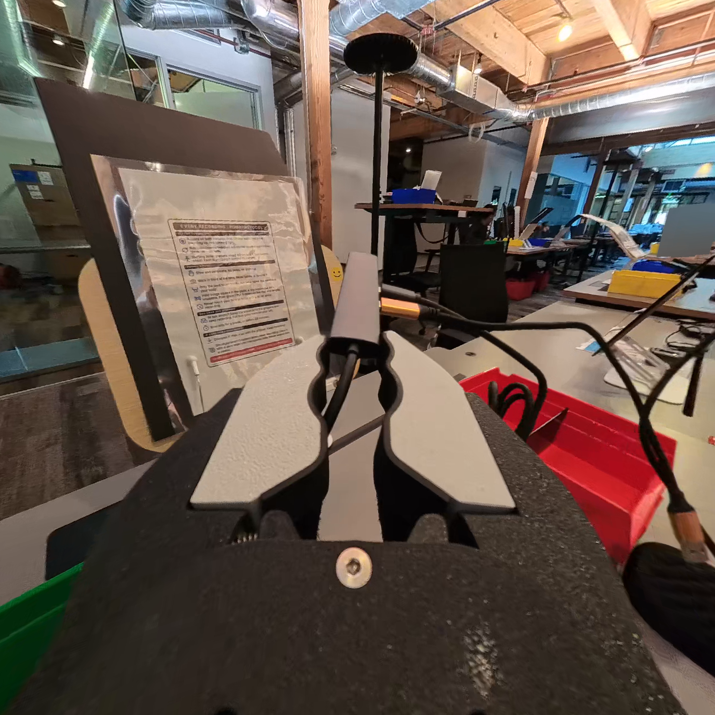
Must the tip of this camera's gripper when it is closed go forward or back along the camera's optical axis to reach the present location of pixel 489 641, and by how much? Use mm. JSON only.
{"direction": "back", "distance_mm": 102}

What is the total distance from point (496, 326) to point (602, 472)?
482mm

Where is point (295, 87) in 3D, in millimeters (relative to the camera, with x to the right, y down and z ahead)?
(-712, -3117, 3466)

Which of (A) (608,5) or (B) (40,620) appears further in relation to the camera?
(A) (608,5)

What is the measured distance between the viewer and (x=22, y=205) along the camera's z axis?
401.6 centimetres

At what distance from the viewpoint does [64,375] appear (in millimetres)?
2211

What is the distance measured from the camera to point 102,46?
2.403 m

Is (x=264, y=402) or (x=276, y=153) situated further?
(x=276, y=153)

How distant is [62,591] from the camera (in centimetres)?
25.1

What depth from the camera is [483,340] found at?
1.142 metres

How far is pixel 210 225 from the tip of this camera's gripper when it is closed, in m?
0.331

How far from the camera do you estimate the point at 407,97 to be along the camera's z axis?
190.35 inches

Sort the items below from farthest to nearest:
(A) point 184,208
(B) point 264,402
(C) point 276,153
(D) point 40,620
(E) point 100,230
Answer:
(C) point 276,153 > (A) point 184,208 > (E) point 100,230 > (D) point 40,620 > (B) point 264,402

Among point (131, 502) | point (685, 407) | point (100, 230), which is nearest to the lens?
point (131, 502)

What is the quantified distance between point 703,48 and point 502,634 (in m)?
6.783

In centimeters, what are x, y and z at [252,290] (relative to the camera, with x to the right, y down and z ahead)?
(-14.4, -9.1, 41.0)

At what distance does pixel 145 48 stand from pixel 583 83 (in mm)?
5788

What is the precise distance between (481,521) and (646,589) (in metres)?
0.457

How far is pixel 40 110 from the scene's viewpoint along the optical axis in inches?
158.54

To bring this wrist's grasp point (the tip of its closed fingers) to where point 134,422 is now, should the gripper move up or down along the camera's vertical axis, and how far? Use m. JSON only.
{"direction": "down", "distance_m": 0.080}

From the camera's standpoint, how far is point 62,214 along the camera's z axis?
4218 millimetres

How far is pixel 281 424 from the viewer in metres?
0.081

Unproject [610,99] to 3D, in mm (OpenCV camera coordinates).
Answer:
(3612, -3681, 4275)

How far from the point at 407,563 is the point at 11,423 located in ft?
8.473

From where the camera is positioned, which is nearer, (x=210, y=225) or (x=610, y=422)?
(x=210, y=225)

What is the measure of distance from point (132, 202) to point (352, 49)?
194.2 centimetres

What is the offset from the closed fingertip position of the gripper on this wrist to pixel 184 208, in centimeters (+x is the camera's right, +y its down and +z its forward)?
(-20.4, -16.8, 21.1)
